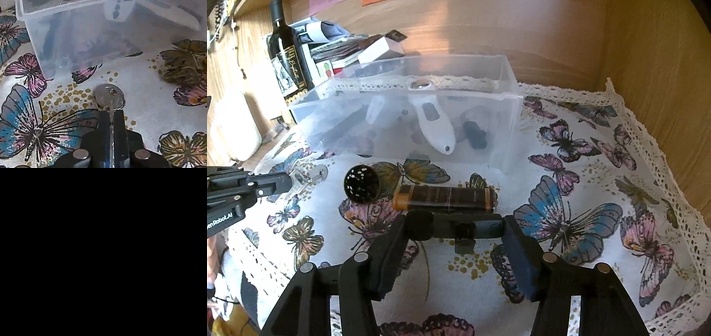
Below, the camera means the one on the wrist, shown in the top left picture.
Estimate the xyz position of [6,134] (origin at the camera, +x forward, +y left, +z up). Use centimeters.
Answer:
(13.6, 7.8, -4.2)

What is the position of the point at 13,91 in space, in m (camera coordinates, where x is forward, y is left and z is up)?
(0.161, 0.082, -0.008)

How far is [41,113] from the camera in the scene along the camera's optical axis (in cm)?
15.0

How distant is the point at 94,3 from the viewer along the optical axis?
0.125 meters

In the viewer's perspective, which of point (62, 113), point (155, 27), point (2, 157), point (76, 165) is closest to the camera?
point (76, 165)

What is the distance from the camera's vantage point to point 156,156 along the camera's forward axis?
7.7 cm

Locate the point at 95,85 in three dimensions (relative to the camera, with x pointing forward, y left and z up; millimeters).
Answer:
(168, 7, -1)

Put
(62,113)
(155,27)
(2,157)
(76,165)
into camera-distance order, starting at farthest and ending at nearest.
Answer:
(155,27)
(62,113)
(2,157)
(76,165)

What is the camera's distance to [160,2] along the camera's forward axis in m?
0.149

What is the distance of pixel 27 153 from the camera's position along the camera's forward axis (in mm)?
130

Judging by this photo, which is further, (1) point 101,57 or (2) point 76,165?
(1) point 101,57

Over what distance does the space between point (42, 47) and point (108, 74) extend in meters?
0.065

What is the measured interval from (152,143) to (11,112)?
0.385 ft

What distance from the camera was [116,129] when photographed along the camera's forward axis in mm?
101

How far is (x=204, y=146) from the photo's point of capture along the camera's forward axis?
133mm

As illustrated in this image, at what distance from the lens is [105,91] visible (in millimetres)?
165

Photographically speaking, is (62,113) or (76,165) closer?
(76,165)

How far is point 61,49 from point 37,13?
0.042 meters

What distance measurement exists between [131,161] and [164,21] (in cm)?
14.2

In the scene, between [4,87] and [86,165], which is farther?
[4,87]

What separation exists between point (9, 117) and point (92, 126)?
6.9 centimetres

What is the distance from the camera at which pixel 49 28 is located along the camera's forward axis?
0.422 ft

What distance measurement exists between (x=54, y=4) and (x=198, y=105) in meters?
0.234
